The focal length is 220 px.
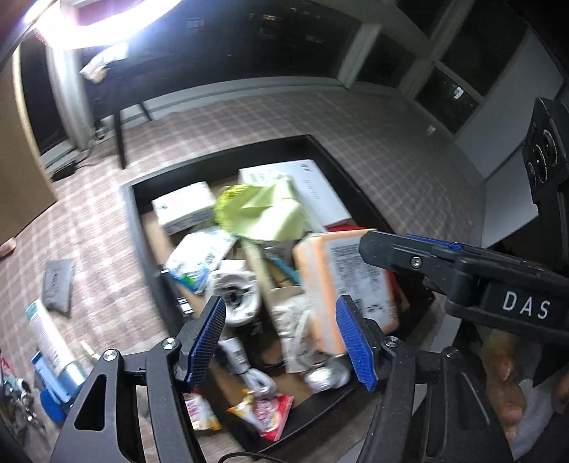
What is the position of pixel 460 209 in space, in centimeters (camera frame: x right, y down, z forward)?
(65.3, -10.9, 59.6)

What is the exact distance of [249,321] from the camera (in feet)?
0.737

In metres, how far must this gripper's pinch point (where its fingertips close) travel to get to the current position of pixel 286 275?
0.153

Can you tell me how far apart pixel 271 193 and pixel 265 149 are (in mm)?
133

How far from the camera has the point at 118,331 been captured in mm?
208

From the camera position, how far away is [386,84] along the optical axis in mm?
1081

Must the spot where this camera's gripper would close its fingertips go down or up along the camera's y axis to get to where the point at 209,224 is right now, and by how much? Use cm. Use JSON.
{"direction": "up", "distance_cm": 5.6}

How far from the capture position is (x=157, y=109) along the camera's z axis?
0.402 metres

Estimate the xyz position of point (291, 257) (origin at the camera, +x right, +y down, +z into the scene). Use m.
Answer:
(0.013, 0.023, 0.278)

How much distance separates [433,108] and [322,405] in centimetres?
188.1

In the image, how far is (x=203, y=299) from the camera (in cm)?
26.3

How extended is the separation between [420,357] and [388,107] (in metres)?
1.152

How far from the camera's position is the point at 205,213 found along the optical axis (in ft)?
0.951

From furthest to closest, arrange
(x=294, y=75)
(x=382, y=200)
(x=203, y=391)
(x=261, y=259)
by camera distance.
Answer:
(x=294, y=75) > (x=382, y=200) > (x=261, y=259) > (x=203, y=391)

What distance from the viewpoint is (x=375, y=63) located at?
84.3 centimetres

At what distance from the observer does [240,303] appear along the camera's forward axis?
0.230m

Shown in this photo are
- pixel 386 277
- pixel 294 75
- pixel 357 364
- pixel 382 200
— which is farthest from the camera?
pixel 294 75

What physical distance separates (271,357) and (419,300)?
10.74 inches

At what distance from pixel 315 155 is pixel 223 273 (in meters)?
0.293

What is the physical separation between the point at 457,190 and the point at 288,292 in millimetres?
872

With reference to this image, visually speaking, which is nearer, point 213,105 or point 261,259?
point 261,259

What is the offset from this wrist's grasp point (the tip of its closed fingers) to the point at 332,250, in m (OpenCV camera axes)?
(0.051, -0.024, 0.083)

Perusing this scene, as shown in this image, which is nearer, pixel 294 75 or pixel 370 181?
pixel 370 181

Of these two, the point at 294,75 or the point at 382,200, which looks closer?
the point at 382,200

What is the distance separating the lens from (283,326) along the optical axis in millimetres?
228

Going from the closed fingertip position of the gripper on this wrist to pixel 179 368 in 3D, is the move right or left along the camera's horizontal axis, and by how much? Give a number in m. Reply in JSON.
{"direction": "left", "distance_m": 0.037}

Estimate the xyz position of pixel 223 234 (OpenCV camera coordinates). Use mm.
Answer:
(-81, -7, 299)
